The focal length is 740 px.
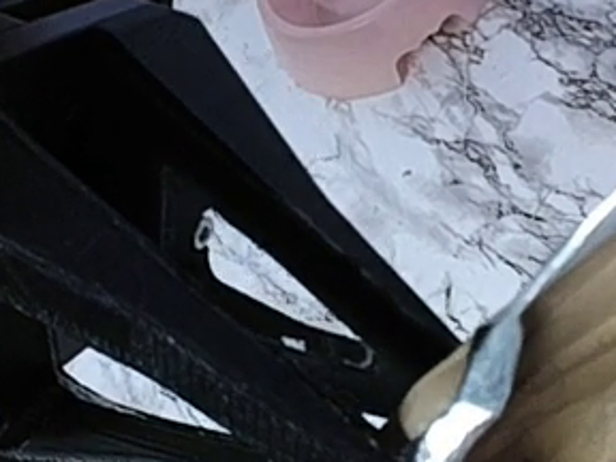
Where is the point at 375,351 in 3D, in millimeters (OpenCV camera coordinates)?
(10, 19, 113)

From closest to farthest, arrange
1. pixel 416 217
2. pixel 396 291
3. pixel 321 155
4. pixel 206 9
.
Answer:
pixel 396 291
pixel 416 217
pixel 321 155
pixel 206 9

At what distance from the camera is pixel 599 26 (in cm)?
39.5

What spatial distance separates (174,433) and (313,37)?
0.364 metres

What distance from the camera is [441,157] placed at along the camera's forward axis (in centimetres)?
41.9

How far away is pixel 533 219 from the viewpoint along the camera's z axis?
37.4 cm

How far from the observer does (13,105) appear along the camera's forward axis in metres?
0.108

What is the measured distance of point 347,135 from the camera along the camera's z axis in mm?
461

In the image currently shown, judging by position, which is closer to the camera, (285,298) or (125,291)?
(125,291)

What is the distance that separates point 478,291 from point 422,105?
127mm

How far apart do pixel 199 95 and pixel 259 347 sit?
0.046 metres

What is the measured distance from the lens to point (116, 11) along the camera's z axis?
0.402 feet

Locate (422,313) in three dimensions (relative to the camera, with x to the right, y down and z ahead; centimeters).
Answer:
(1.7, 1.2, 10.9)

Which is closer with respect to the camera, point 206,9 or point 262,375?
point 262,375

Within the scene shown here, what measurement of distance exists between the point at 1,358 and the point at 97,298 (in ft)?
0.111

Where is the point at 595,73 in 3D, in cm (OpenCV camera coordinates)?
(16.0, -8.8, 38.6)

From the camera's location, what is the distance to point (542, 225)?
0.370 metres

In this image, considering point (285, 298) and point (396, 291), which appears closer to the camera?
point (396, 291)

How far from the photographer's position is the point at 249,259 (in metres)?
0.453

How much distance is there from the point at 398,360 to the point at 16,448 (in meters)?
0.063

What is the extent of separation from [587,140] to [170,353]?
338mm

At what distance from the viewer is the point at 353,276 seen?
0.109m

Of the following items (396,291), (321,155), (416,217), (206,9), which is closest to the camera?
(396,291)
